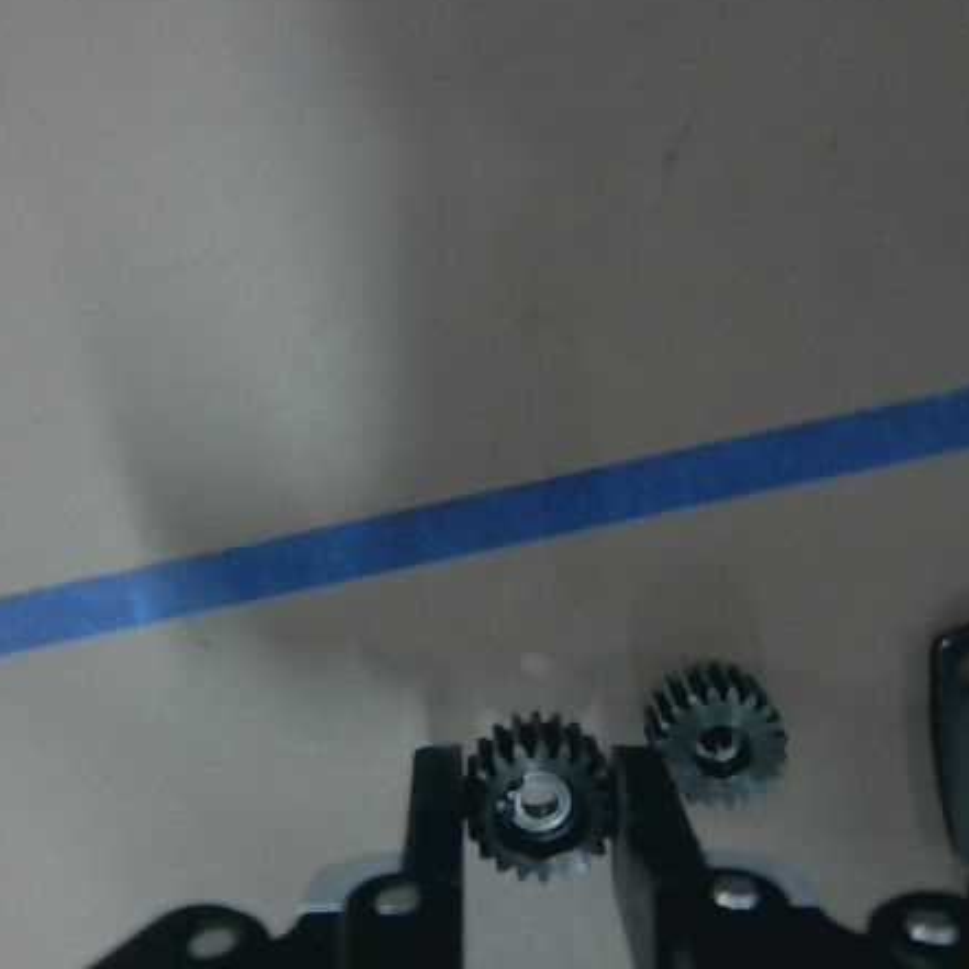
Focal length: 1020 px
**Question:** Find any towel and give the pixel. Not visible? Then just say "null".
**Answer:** null

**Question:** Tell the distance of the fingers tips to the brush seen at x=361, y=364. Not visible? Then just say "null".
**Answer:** null

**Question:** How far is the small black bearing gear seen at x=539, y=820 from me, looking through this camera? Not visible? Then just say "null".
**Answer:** 146 millimetres

